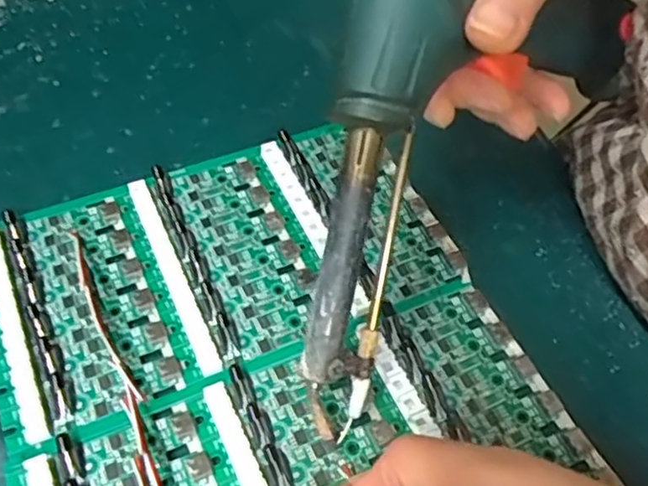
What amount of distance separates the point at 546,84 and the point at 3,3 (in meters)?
0.294

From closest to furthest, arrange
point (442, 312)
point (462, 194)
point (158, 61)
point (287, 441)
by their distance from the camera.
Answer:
1. point (287, 441)
2. point (442, 312)
3. point (462, 194)
4. point (158, 61)

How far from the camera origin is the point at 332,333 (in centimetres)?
21.1

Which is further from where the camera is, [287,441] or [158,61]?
[158,61]

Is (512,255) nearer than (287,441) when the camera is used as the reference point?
No

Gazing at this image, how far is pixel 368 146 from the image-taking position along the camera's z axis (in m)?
0.207

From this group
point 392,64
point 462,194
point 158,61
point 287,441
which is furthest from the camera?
point 158,61

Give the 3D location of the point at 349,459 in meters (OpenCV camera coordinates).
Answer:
(0.009, 0.077, 0.231)

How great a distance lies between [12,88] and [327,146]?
0.161 meters

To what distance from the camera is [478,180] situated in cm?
31.2

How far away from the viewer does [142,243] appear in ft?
0.899

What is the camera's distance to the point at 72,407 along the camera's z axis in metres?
0.231

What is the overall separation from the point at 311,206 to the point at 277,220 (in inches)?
0.65

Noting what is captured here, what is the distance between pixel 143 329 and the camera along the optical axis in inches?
9.88

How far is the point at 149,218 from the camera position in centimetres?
27.7

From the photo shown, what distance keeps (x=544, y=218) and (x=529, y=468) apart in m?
0.155

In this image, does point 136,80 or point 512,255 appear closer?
point 512,255

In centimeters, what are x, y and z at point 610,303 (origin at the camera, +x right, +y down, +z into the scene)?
(12.0, 2.5, 27.8)

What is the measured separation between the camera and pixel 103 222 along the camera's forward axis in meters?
0.279

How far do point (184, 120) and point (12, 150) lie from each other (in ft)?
0.266

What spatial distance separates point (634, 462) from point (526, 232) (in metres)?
0.105

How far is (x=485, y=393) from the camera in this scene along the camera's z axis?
25.0 cm

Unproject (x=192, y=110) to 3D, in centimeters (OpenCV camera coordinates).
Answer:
(-6.6, -6.7, 32.6)
